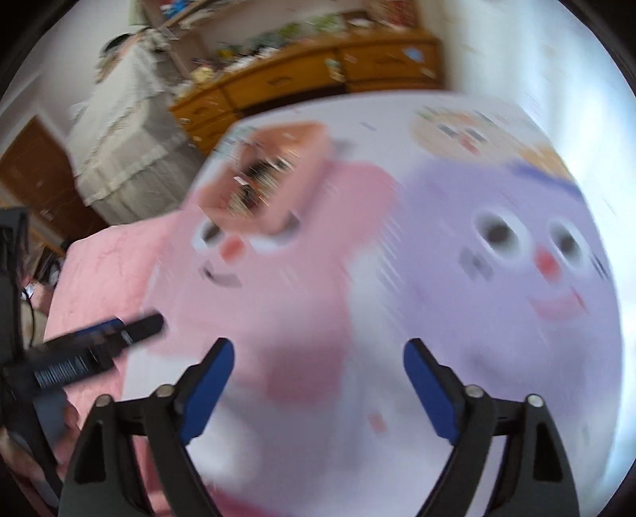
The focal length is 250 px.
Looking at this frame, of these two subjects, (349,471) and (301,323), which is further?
(301,323)

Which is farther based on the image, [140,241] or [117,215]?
[117,215]

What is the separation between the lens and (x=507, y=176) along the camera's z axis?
0.223 meters

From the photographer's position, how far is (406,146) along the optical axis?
0.950 feet

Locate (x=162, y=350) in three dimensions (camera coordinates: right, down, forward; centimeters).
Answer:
(-20.8, 10.2, 26.3)

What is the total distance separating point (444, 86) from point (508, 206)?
28.64 inches

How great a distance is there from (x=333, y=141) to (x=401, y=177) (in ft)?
0.450

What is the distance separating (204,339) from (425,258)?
253 mm

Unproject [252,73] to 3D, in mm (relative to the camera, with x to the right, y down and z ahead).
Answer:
(-253, -762, 664)

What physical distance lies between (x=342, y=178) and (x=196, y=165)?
4.043ft

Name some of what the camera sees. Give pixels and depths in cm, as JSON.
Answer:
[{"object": "box", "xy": [264, 179], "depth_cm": 30.7}]

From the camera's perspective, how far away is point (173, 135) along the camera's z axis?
960 millimetres

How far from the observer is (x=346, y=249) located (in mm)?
245

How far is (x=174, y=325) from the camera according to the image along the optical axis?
10.78 inches

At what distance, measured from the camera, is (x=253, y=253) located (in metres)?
0.281

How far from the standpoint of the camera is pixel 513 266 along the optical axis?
18.2 centimetres

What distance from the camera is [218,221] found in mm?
285
